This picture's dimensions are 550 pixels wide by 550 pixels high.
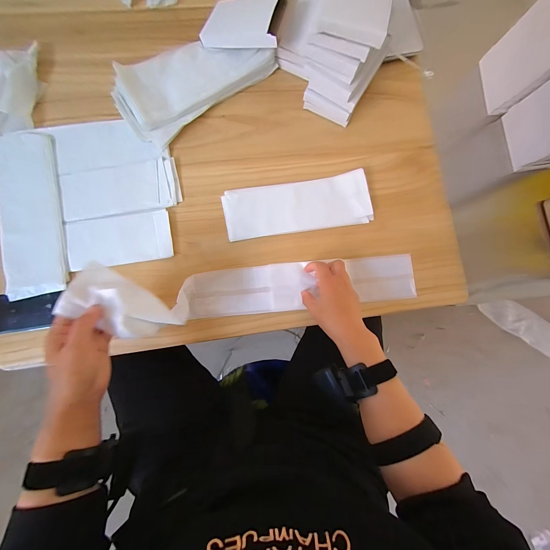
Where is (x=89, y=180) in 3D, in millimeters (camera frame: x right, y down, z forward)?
(-312, -159, 409)

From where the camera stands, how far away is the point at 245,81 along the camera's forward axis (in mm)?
433

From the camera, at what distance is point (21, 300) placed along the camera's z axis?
0.39 m

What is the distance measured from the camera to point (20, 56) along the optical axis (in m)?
0.42

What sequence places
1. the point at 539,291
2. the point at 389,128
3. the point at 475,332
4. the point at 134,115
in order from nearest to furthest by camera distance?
the point at 134,115 < the point at 389,128 < the point at 539,291 < the point at 475,332

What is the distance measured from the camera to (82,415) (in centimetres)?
25.8

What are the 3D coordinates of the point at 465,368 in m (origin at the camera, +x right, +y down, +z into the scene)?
(0.745, 0.364, 0.953)

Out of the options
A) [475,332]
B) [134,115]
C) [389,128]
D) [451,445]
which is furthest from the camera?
[475,332]

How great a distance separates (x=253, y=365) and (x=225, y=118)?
466 millimetres

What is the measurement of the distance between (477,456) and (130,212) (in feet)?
4.30

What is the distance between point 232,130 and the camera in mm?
446

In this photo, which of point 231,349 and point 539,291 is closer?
point 539,291

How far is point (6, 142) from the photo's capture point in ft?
1.30

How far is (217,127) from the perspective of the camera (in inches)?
17.40

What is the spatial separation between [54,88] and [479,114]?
864 mm

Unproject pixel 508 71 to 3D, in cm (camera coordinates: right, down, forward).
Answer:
(45.4, -39.5, 47.4)

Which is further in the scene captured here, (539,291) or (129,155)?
(539,291)

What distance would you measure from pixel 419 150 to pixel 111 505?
26.80 inches

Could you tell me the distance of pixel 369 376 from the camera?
285 millimetres

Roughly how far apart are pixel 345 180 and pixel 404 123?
0.17 metres

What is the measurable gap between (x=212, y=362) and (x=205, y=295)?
0.49 metres

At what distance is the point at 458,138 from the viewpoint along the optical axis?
1.983ft

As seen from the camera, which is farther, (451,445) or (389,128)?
(451,445)
